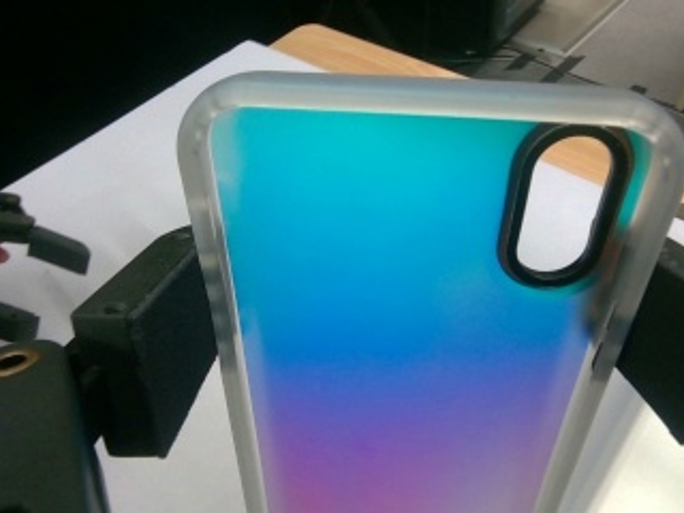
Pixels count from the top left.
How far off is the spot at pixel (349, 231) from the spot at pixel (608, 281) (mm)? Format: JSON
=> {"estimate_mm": 44}
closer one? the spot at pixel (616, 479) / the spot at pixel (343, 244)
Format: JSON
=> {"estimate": "spot at pixel (343, 244)"}
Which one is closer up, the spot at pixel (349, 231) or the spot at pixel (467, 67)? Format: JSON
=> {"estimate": "spot at pixel (349, 231)"}
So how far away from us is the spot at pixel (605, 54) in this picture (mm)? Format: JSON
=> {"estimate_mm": 1573}
